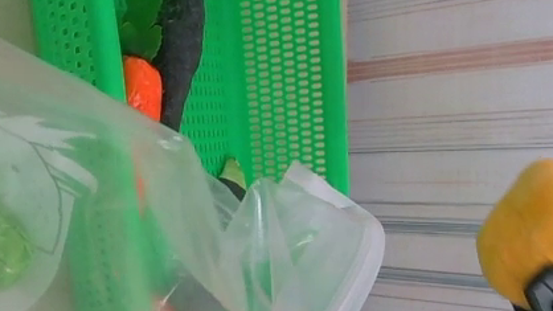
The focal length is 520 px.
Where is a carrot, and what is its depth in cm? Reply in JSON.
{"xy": [144, 89], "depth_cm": 33.1}
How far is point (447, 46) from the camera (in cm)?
69.2
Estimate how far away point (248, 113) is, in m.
0.482
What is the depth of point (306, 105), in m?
0.459
